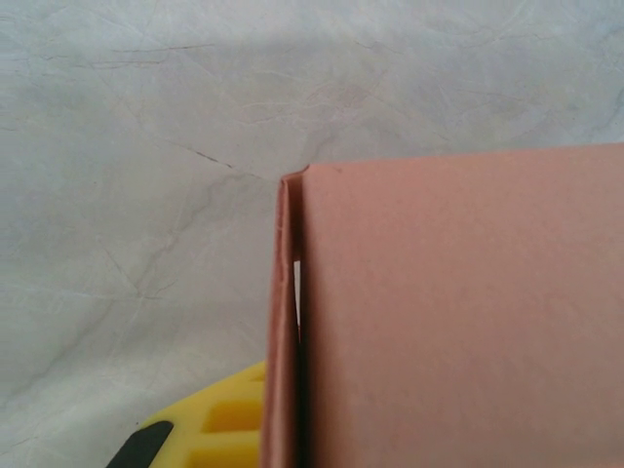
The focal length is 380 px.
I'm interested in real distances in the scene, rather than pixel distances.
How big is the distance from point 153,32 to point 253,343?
15.5cm

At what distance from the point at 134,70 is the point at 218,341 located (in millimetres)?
130

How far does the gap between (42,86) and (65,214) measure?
5.8 centimetres

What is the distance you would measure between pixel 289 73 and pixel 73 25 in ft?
0.335

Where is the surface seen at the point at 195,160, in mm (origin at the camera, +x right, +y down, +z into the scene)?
(-51, -35, 177)

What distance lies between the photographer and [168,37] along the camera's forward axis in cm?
18.6

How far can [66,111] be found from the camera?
16.2 cm

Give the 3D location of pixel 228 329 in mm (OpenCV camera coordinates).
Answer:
(-33, 40, 165)

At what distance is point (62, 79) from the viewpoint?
0.540 ft

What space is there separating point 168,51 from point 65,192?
84 millimetres

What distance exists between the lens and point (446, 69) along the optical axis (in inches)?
9.77

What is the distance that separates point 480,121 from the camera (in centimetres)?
24.8

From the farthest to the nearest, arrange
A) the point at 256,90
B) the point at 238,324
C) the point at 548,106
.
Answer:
the point at 548,106
the point at 256,90
the point at 238,324

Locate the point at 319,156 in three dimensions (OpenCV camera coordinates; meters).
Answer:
(0.007, -0.041, 0.200)

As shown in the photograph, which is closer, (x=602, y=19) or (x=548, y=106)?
(x=548, y=106)

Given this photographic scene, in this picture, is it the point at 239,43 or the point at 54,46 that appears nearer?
the point at 54,46

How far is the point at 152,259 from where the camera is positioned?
0.160 metres

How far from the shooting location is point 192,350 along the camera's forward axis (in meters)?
0.158

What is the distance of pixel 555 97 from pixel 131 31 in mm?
288

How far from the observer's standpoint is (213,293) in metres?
0.166

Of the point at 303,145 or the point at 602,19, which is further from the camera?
the point at 602,19

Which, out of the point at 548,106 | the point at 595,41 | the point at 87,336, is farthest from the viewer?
the point at 595,41

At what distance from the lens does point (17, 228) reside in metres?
0.146
